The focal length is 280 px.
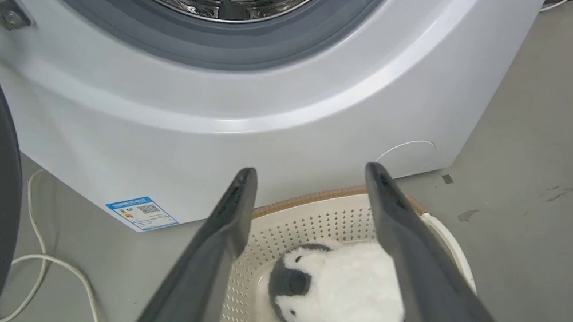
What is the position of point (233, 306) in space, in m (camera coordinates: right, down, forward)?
(-0.074, 0.203, 0.397)

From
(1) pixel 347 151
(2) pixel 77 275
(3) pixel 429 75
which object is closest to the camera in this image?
(3) pixel 429 75

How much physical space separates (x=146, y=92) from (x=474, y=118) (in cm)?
45.1

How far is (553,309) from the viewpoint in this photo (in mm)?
382

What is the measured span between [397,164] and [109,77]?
0.428 metres

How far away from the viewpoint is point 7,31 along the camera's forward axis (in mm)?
244

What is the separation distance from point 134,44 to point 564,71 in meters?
0.959

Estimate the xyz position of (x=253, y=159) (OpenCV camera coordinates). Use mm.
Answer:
(-48, -2, 407)

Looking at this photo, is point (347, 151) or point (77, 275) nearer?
point (347, 151)

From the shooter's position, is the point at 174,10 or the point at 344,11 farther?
the point at 174,10

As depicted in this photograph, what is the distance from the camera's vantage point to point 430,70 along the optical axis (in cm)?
31.6

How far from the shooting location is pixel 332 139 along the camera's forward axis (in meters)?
0.395

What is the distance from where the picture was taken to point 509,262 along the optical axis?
432 mm

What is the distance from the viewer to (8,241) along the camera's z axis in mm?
259

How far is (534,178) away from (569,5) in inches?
30.62

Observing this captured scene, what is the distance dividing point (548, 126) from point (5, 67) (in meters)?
0.899

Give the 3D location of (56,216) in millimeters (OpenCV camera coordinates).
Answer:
(-495, 120, 628)

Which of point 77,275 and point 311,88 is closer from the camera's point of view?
point 311,88

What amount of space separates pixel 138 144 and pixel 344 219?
0.999 ft

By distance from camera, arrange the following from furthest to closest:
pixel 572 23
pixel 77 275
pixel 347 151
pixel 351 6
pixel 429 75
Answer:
pixel 572 23, pixel 77 275, pixel 347 151, pixel 429 75, pixel 351 6

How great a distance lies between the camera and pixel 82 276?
1.763ft

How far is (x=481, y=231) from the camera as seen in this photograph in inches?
18.46

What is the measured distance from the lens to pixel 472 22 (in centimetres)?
27.0
